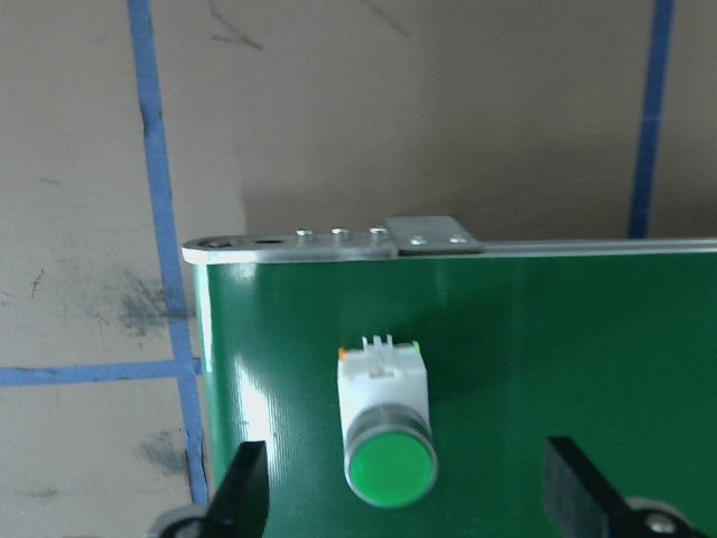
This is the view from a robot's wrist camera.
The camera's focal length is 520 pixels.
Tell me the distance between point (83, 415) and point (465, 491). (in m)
roughly 0.211 m
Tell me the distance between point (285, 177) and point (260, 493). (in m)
roughly 0.160 m
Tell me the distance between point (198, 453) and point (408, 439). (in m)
roughly 0.170 m
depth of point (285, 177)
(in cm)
roughly 25.8 cm
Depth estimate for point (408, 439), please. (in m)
roughly 0.176 m
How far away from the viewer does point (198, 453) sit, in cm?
roughly 29.6 cm
